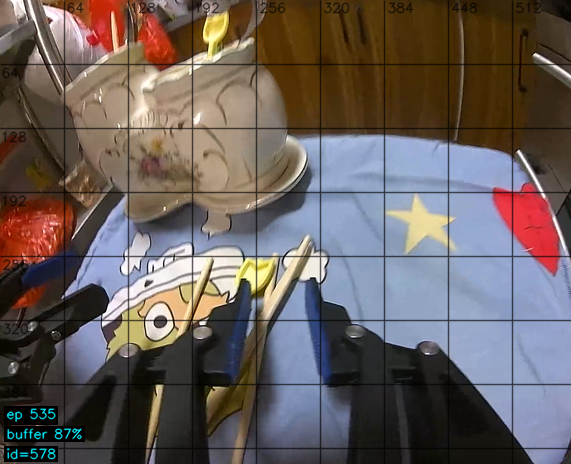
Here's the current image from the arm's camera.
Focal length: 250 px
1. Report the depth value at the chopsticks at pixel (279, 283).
About 14.1 centimetres from the camera.
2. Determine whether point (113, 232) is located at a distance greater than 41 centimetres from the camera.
No.
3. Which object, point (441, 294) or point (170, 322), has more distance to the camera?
My answer is point (170, 322).
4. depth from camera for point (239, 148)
It's 13.7 centimetres away.
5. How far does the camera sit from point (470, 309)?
About 10.2 centimetres from the camera.
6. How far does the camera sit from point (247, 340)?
Close to 12.5 centimetres.
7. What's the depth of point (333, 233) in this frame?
Approximately 16.0 centimetres.
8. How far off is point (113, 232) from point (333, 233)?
~22.9 centimetres
